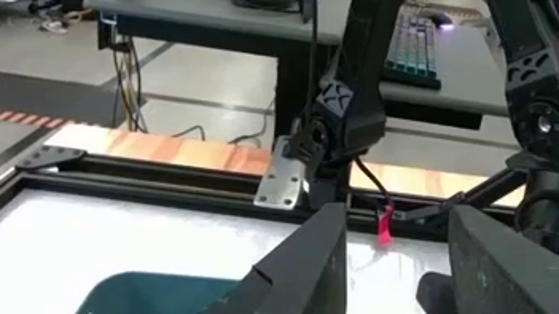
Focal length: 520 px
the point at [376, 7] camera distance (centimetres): 49
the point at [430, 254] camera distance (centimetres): 58
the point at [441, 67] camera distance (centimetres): 100
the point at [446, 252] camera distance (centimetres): 59
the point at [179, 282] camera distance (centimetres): 46
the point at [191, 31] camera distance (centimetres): 92
